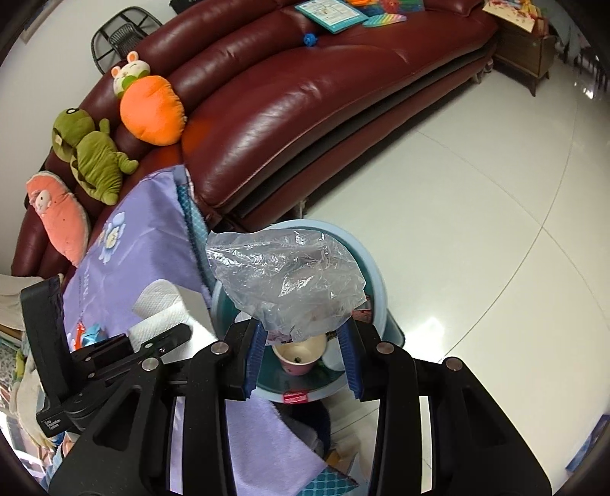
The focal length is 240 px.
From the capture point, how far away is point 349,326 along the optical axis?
0.09 meters

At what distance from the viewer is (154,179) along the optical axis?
47.7 cm

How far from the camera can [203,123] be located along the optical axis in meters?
0.65

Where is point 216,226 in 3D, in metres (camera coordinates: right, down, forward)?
(-0.235, -0.055, 0.618)

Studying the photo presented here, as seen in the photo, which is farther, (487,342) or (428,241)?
(428,241)

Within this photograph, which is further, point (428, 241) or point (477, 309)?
point (428, 241)

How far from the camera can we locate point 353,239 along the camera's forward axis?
27.7 cm

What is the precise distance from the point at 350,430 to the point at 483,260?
2.088ft

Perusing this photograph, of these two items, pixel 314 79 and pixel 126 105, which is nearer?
pixel 314 79

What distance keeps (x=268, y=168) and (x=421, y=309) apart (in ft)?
1.85

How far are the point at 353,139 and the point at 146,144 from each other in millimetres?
812

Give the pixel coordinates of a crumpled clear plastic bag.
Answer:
[286, 282]

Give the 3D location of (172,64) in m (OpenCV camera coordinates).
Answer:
(-0.552, -0.773, 0.656)

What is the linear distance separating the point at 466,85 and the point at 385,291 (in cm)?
140.7

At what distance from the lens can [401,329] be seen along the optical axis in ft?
1.84

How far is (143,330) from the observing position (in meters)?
0.17

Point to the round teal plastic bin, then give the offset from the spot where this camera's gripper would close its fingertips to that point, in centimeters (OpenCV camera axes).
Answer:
(376,290), offset (7.9, 1.1, 11.0)

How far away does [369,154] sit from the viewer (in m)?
0.88

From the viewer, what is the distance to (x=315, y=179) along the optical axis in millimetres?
697
